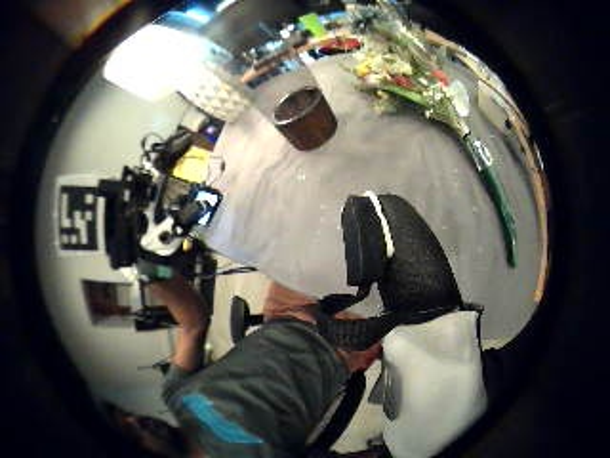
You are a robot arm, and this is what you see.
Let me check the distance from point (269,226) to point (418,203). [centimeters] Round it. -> 30 centimeters
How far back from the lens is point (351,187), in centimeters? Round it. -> 25 centimeters
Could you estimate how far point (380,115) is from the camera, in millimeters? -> 218 millimeters
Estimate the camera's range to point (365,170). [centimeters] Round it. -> 24 centimeters
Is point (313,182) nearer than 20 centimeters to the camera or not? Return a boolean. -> false
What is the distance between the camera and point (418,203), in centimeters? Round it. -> 18 centimeters
